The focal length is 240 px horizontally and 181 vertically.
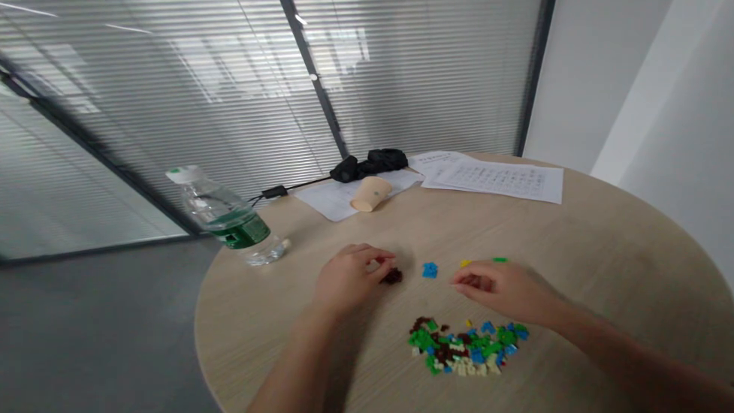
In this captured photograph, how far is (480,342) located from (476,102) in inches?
60.78

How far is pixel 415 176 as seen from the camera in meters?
0.650

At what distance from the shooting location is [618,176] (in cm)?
76.7

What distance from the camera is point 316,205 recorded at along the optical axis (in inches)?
24.40

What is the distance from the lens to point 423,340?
28.2 cm

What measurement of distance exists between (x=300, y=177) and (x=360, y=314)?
126.8cm

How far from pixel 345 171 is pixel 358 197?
0.565ft

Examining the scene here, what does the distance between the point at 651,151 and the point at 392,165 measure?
3.212 feet

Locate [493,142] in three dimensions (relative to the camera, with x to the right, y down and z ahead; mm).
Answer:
(757, -517, 1291)

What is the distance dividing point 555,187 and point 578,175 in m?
0.107

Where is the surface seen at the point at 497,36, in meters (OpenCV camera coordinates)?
(0.603, -1.078, 0.957)

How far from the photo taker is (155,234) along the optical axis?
1765 millimetres

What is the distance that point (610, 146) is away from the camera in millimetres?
724

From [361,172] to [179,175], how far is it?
16.38 inches

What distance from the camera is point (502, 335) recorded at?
0.857 feet

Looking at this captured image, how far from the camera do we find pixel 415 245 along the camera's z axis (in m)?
0.426

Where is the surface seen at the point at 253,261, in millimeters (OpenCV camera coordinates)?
(-183, 120, 473)

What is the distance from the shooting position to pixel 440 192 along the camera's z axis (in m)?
0.560
